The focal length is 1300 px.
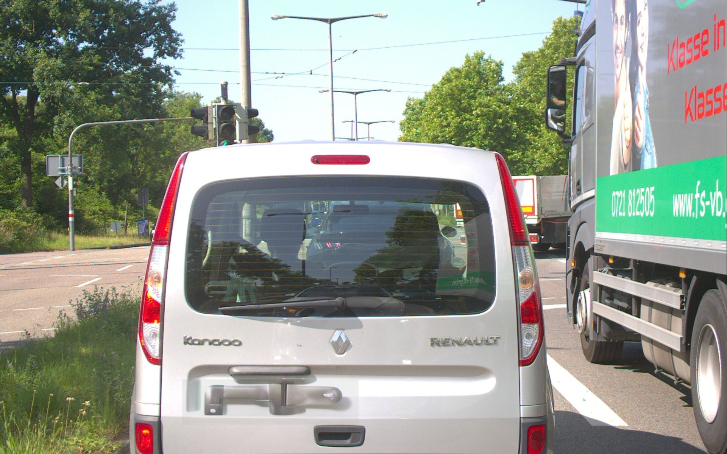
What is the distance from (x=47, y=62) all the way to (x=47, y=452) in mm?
64221

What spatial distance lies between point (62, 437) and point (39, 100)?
225 feet

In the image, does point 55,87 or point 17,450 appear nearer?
point 17,450

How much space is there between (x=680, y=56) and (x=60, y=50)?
65.2m

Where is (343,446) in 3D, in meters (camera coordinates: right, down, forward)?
(-0.07, 0.85, 4.96)

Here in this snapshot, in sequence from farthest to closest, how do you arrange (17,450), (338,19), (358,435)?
(338,19) → (17,450) → (358,435)

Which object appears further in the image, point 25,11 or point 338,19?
point 25,11

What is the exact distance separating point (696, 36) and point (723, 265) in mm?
1550

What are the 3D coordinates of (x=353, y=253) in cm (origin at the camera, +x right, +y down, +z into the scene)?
(-3, 12, 492)

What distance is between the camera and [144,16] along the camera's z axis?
7305 cm

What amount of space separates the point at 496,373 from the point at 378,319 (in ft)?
1.67

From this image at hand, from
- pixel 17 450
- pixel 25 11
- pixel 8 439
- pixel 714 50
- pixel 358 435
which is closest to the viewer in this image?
pixel 358 435

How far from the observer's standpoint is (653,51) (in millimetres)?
9578

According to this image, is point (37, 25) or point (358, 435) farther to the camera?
point (37, 25)

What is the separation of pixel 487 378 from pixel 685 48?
4.19 m

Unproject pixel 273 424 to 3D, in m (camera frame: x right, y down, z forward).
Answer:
(-0.35, 0.79, 5.12)

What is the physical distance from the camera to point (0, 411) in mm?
7923

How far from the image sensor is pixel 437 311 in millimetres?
5011

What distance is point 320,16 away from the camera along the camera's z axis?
59.3 meters

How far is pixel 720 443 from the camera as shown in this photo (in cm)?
756

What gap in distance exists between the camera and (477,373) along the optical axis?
502 cm

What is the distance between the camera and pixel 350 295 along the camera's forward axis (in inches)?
198

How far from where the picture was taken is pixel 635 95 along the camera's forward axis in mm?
10296
